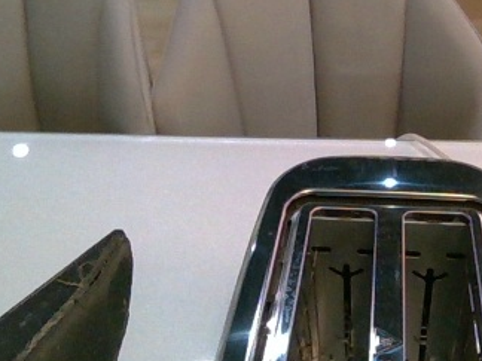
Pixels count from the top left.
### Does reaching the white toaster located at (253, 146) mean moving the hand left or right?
no white toaster in this image

### Estimate the left/right move needed to align the gripper with the toaster located at (393, 330). (in millimetres)
right: 23 mm

